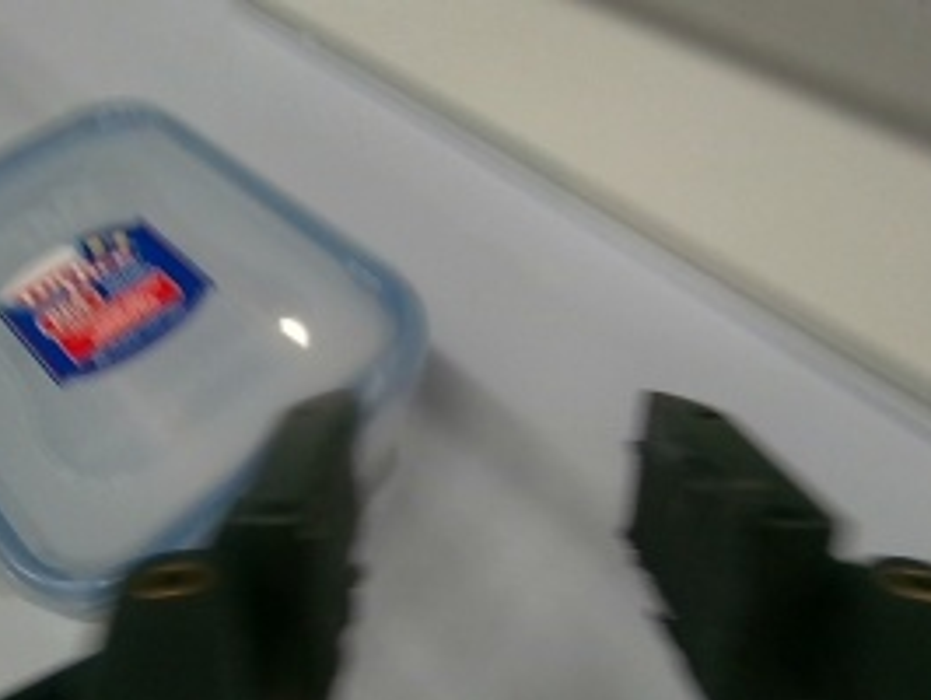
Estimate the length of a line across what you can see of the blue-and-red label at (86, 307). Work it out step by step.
Physical span ≈ 3.5 cm
Opposite edges: (28, 346), (174, 249)
Apparent span = √((174 - 28)² + (346 - 249)²) = 175 px
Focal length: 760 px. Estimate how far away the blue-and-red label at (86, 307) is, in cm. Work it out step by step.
Distance = focal length · physical span / apparent span = 760 · 3.5 / 175 = 15.2 cm
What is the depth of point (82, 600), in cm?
12.1
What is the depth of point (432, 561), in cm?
17.5
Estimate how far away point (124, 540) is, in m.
0.13
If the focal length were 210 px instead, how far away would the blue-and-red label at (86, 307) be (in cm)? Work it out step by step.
Distance = focal length · physical span / apparent span = 210 · 3.5 / 175 = 4.2 cm
